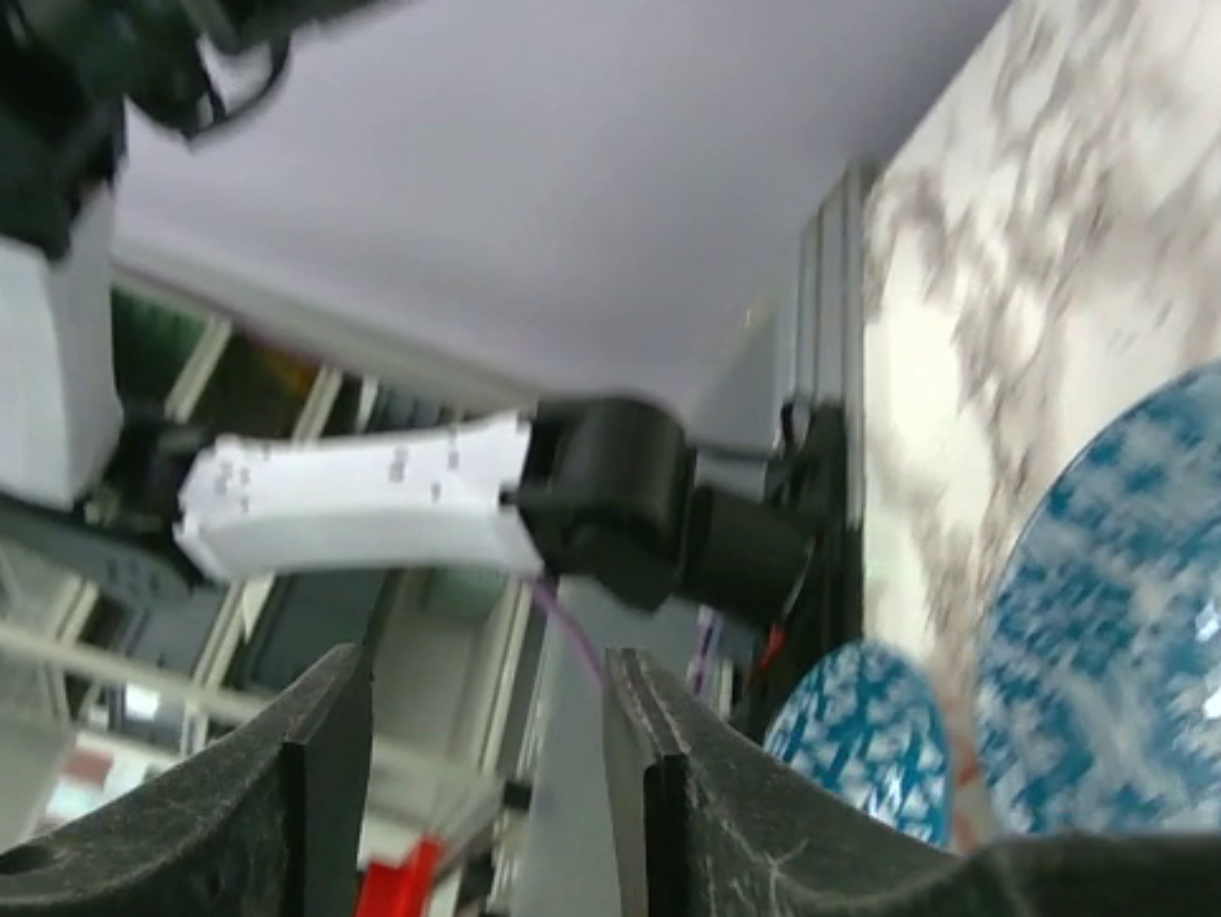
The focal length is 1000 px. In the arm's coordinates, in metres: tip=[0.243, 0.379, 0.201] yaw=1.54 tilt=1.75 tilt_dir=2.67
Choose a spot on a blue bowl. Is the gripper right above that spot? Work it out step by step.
Blue bowl: at (1164, 632)
Where the gripper would land: right of the picture
Error right in the picture ≈ 0.024 m (as if seen from straight overhead; perspective puts the point's pixel left of the landing spot)
Error up in the picture ≈ 0.083 m
Picture right, in the arm's axes = (cos(yaw), sin(yaw)) = (cos(1.54), sin(1.54)) = (0.031, 1.000)
Picture up, in the arm's axes = (-sin(yaw), cos(yaw)) = (-1.000, 0.031)
Move = error right * picture right + error up * picture up = 0.024 * (0.031, 1.000) + 0.083 * (-1.000, 0.031) = (-0.082, 0.027) m
New position = tip + move = (0.243, 0.379) + (-0.082, 0.027) = (0.161, 0.406) m
Distance to move = sqrt((-0.082)^2 + 0.027^2) = 0.086 m
Lined up (within 0.02 m)? 0.086 >= 0.02, so no
